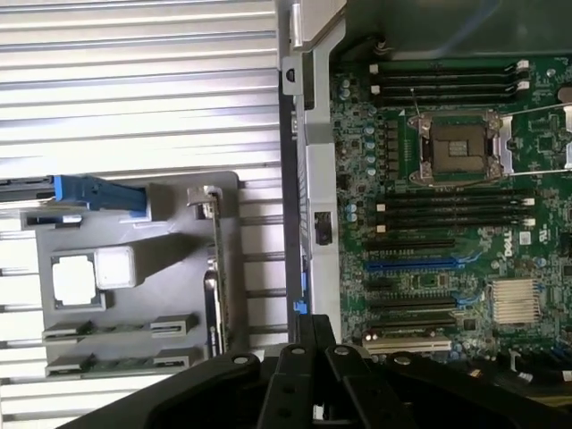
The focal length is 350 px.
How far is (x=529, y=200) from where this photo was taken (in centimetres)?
34.1

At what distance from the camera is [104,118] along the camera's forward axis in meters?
0.381

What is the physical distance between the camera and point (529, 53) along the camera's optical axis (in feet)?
1.140

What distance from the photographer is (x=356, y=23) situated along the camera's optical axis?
0.928 feet

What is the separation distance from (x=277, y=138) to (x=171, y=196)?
5.06 inches

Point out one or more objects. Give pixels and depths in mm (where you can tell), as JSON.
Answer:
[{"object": "ram", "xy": [117, 363], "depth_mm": 370}, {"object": "bench", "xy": [135, 89], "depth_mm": 380}, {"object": "grey holder", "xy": [171, 269]}]

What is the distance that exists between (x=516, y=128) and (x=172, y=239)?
14.31 inches

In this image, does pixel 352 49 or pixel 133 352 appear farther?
pixel 133 352

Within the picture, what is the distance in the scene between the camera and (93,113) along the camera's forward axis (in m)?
0.381

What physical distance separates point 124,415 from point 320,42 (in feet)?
0.727

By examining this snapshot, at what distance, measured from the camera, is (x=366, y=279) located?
36.1 cm

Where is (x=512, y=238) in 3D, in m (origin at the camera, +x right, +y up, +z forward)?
(0.234, -0.020, 0.359)

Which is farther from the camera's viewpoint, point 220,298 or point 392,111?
point 392,111

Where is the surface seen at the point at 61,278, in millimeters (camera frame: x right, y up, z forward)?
(-231, -62, 359)

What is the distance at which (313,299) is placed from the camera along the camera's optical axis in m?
0.210

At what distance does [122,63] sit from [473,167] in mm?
387

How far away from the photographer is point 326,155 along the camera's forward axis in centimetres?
20.7
